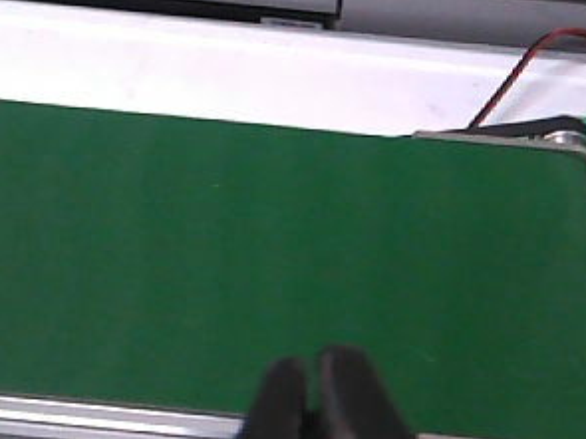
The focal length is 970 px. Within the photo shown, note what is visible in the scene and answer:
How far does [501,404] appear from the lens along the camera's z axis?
315 mm

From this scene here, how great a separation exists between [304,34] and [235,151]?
186 millimetres

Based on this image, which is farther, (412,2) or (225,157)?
(412,2)

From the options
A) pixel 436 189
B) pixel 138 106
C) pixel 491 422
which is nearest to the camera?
pixel 491 422

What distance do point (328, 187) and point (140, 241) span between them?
0.253 ft

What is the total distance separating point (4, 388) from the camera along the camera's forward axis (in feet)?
1.033

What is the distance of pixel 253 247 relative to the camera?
361mm

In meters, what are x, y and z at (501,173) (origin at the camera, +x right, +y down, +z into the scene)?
(0.085, -0.019, 0.391)

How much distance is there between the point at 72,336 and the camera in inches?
12.98

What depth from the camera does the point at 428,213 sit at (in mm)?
376

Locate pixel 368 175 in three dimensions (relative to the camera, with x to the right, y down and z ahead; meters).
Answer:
(0.030, -0.018, 0.389)

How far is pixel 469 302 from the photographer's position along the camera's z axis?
1.130ft

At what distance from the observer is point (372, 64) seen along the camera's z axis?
1.787 ft

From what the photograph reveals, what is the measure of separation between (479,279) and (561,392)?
53 mm

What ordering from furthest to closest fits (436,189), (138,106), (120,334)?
(138,106) → (436,189) → (120,334)

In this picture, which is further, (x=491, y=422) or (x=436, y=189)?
(x=436, y=189)

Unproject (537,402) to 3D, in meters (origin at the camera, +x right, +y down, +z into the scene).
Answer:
(0.079, 0.059, 0.315)

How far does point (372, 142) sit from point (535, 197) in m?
0.070

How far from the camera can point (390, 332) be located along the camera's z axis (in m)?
0.335

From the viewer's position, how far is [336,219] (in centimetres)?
37.2

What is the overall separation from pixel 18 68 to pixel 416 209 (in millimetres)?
260

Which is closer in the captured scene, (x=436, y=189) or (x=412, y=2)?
(x=436, y=189)

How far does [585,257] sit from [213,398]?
0.482ft
